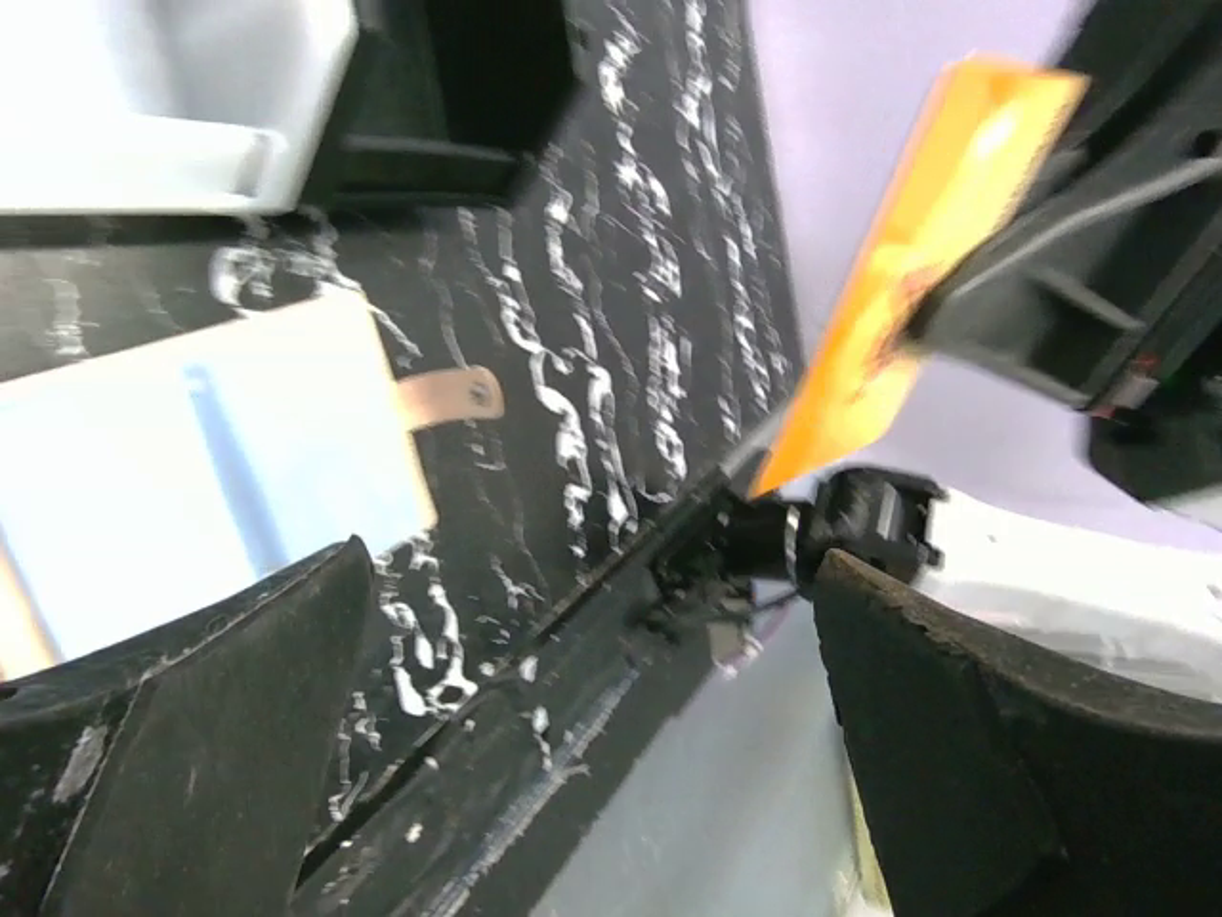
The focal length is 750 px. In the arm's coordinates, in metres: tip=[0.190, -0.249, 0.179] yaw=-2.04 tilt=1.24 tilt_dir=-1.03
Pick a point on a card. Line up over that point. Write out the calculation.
Card: pixel (917, 247)
Going straight down, the gripper lands at: (172, 536)
Offset right in the picture ~ 0.019 m
Offset up in the picture ~ 0.058 m
Picture right, in the arm's axes = (cos(yaw), sin(yaw)) = (cos(-2.04), sin(-2.04)) = (-0.452, -0.892)
Picture up, in the arm's axes = (-sin(yaw), cos(yaw)) = (0.892, -0.452)
Move = offset right * picture right + offset up * picture up = 0.019 * (-0.452, -0.892) + 0.058 * (0.892, -0.452) = (0.043, -0.043) m
New position = tip + move = (0.190, -0.249) + (0.043, -0.043) = (0.233, -0.292) m
Length of the move = sqrt(0.043**2 + (-0.043)**2) = 0.061 m
Lined up to begin with (within 0.02 m)? 0.061 >= 0.02, so no
